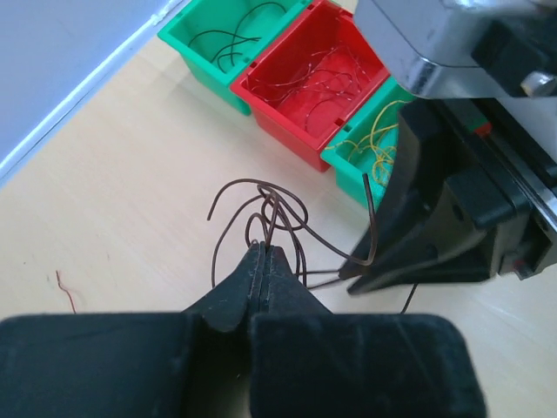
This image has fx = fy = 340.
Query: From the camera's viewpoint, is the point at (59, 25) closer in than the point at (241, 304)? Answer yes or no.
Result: no
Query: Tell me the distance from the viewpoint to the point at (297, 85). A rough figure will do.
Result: I'd say 41 centimetres.
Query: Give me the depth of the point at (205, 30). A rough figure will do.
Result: That's 43 centimetres.
